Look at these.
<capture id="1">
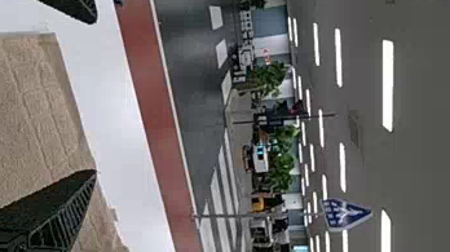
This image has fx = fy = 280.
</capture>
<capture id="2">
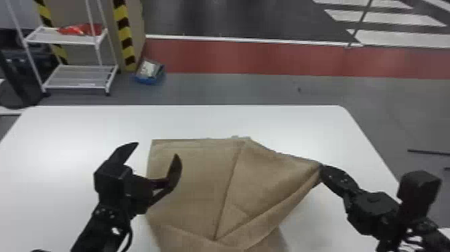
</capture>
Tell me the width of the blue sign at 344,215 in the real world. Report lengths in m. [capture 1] 0.47
